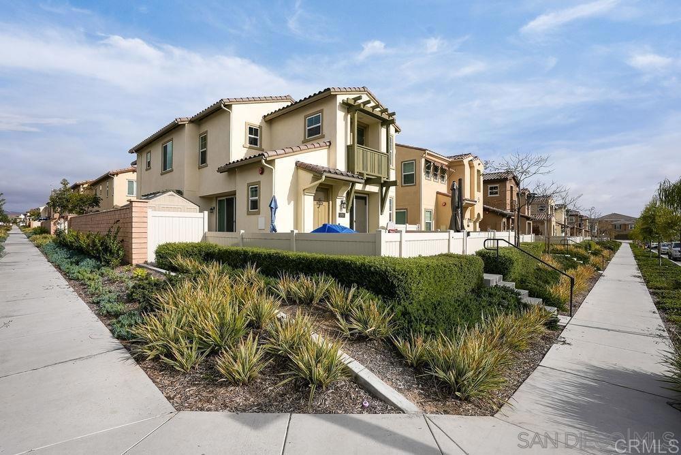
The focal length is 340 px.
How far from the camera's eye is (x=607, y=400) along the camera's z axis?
408 cm

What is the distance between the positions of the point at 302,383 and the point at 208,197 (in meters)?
14.8

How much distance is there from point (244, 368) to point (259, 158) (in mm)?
9416

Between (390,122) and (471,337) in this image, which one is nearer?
(471,337)

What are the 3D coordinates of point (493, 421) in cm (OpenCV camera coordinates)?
(159, 202, 351)

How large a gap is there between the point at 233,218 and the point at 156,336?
38.1ft

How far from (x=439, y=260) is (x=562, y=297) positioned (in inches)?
167

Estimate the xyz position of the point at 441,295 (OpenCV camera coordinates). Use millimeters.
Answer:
(2073, 1403, 6922)

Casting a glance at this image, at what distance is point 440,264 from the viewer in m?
7.07

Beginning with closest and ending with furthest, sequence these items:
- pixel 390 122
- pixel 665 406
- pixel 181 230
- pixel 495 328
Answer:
pixel 665 406, pixel 495 328, pixel 181 230, pixel 390 122

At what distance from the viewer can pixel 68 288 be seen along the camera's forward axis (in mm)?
8383

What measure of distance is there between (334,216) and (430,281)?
24.4 ft

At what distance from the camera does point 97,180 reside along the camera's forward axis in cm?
3369

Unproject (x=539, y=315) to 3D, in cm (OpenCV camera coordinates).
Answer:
(415, 182, 704)

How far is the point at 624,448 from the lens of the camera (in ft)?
10.4

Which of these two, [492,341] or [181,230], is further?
[181,230]

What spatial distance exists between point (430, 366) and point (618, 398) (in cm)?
229

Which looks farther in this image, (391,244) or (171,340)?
(391,244)

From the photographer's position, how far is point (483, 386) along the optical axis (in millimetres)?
3936

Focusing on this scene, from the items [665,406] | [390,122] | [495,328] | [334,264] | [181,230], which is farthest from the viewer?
[390,122]

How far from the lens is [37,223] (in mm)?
70000

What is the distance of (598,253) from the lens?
24641 mm

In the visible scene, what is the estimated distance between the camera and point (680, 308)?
878 cm
